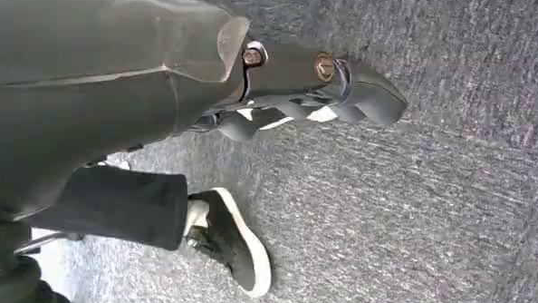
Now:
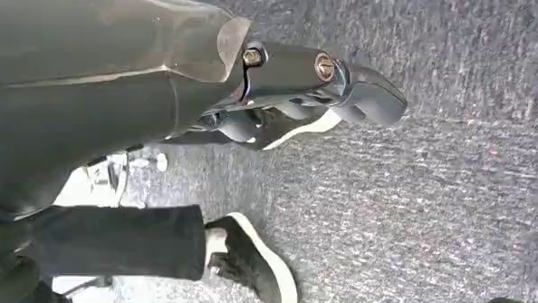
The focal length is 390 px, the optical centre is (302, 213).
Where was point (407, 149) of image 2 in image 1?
[402, 153]
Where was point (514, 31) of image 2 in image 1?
[528, 55]
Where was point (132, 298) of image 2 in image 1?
[103, 256]
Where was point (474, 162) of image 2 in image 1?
[465, 178]
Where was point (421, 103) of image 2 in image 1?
[424, 111]
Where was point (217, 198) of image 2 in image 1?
[204, 170]
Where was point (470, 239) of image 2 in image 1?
[449, 253]
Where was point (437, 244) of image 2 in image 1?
[416, 252]
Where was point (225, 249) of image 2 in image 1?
[205, 224]
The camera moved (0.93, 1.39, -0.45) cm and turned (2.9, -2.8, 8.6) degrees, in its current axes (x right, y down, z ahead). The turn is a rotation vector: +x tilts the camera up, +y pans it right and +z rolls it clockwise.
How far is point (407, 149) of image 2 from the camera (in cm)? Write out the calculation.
Match in image 1: (402, 153)
Lens distortion: small
Corrected for the turn = (402, 153) rotated by (-2.9, 2.8, -8.6) degrees = (413, 157)
Shift in y = 157 - 149 = 8 px, too small to triangulate
Estimated depth ≈ 63.4 cm
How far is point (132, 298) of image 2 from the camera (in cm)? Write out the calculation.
Match in image 1: (103, 256)
Lens distortion: small
Corrected for the turn = (103, 256) rotated by (-2.9, 2.8, -8.6) degrees = (135, 302)
Shift in y = 302 - 298 = 4 px, too small to triangulate
Estimated depth ≈ 135.1 cm
